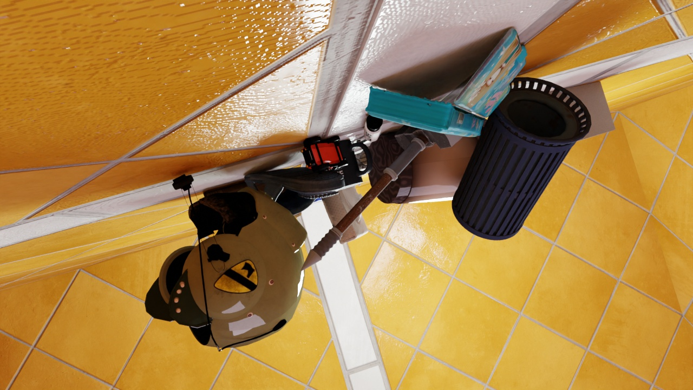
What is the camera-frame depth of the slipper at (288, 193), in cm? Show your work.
Opposite edges: (247, 185), (342, 174)
Physical span across the line of sight ≈ 16.6 cm
Span in pixels = √((342 − 247)² + (185 − 174)²) = 96 px
Focal length ≈ 500 px
Depth = focal length × physical span ÷ span in pixels = 500 × 16.6 ÷ 96 = 86.5 cm
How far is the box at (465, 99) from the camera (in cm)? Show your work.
Opposite edges: (367, 114), (525, 46)
Physical span across the line of sight ≈ 20.3 cm
Span in pixels = √((525 − 367)² + (114 − 46)²) = 172 px
Depth = focal length × physical span ÷ span in pixels = 500 × 20.3 ÷ 172 = 59.0 cm
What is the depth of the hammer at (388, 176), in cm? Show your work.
Opposite edges: (302, 267), (455, 135)
Physical span across the line of sight ≈ 30.7 cm
Span in pixels = √((455 − 302)² + (267 − 135)²) = 202 px
Depth = focal length × physical span ÷ span in pixels = 500 × 30.7 ÷ 202 = 76.0 cm
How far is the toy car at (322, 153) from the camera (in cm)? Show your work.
Opposite edges: (301, 151), (345, 151)
Physical span across the line of sight ≈ 6.8 cm
Span in pixels = 345 − 301 = 44 px
Depth = focal length × physical span ÷ span in pixels = 500 × 6.8 ÷ 44 = 77.3 cm
